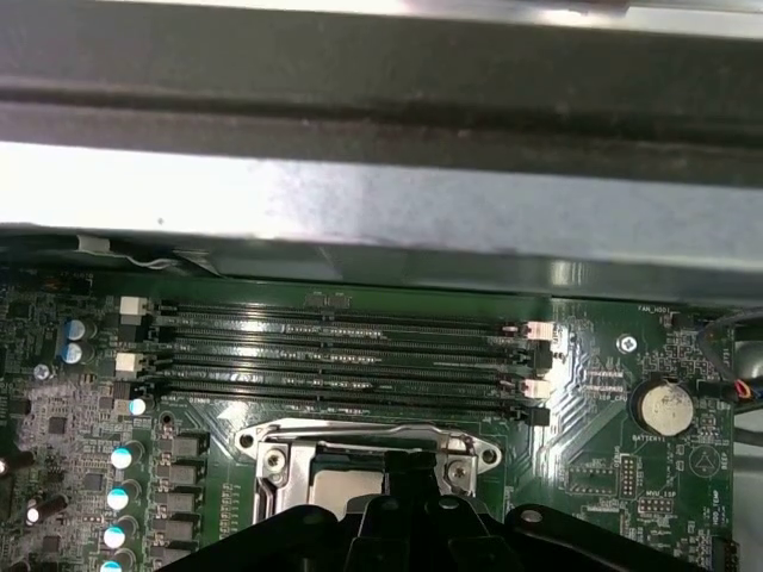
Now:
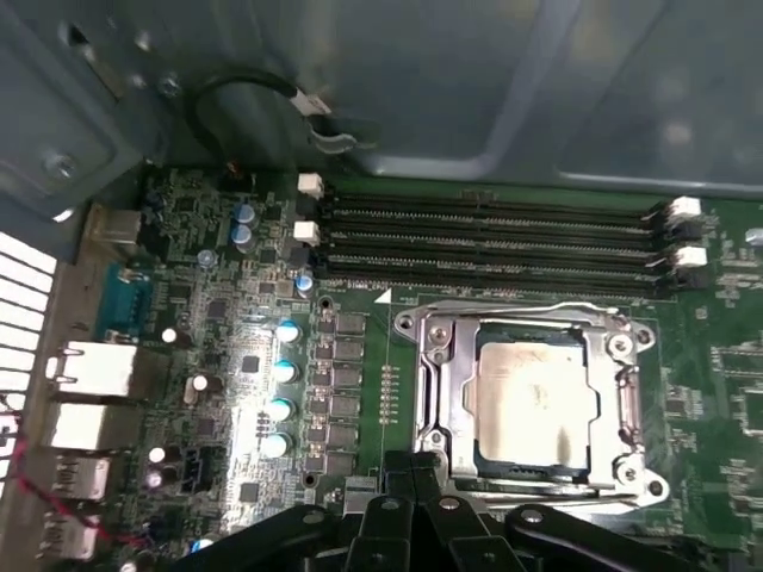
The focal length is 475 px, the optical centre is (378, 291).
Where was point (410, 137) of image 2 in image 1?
[237, 256]
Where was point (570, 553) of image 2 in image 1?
on the gripper
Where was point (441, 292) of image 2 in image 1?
[284, 407]
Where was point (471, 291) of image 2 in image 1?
[315, 406]
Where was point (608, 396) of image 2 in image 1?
hidden
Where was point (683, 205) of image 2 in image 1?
[535, 330]
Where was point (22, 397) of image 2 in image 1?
out of view
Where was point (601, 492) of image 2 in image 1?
out of view
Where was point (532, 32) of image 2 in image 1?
hidden
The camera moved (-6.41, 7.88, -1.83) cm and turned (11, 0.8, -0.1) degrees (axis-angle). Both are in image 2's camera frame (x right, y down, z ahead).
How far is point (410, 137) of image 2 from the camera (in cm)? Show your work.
In image 1: (237, 256)
Lens distortion: small
With the camera's turn undone = (237, 256) rotated by (-11, -0.8, 0.1) degrees = (229, 347)
Parallax in y = 347 - 137 = 210 px
Pixels from centre = 347 - 291 = 56 px
Depth = (focal length × move down - pixels from centre × move ahead) / parallax = (475 × 7.88 - 56 × (-1.83)) / 210 = (3743 - (-102.48)) / 210 = 3845.48 / 210 = 18.3 cm
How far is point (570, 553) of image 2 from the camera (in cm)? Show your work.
In image 1: it moves with the camera, so can't triangulate
Estimated depth ≈ 9.7 cm
